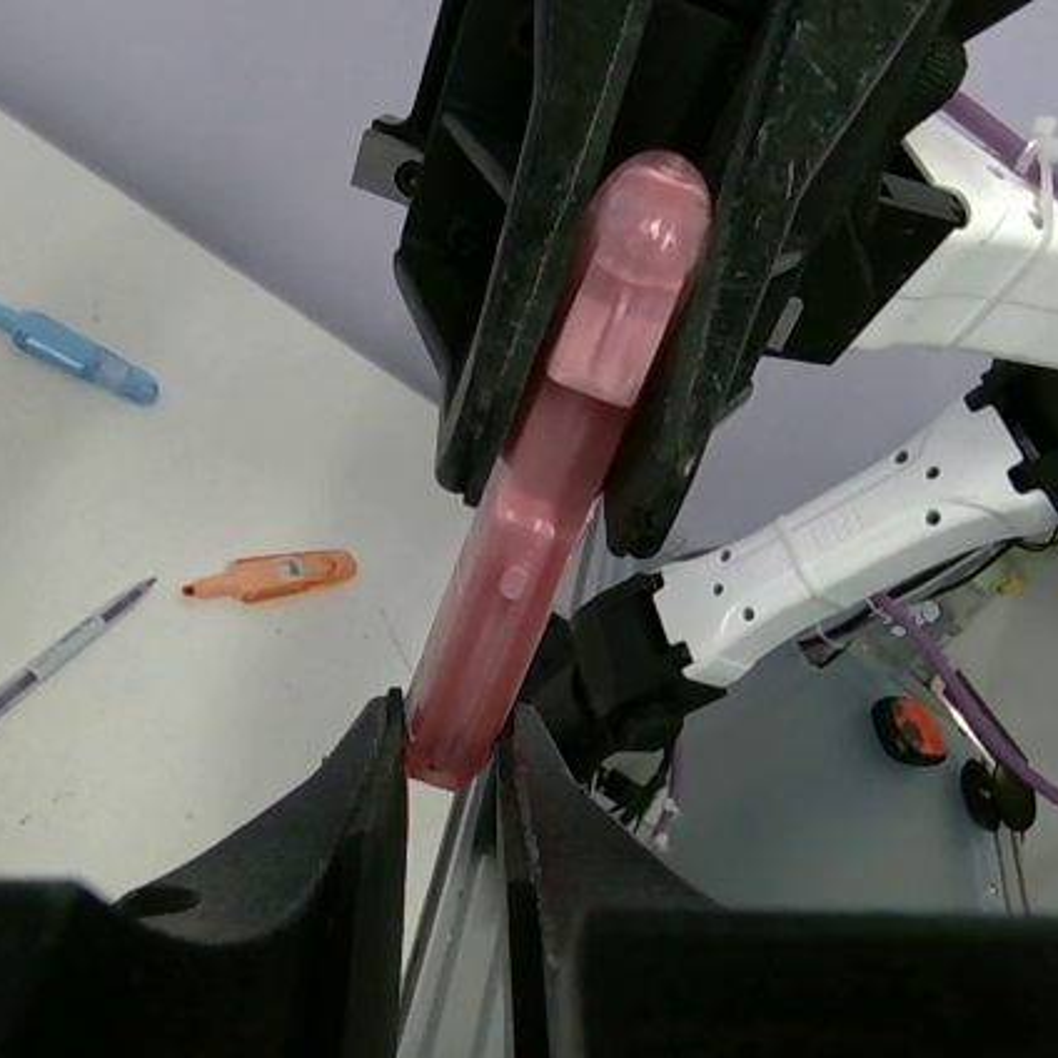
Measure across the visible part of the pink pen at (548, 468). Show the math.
Real span ≈ 8.1 cm
Opposite edges: (425, 779), (674, 155)
Span in pixels = sqrt((674 - 425)^2 + (779 - 155)^2) = 672 px
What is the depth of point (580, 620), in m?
0.568
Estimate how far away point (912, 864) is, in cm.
82.2
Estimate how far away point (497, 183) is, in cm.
13.6
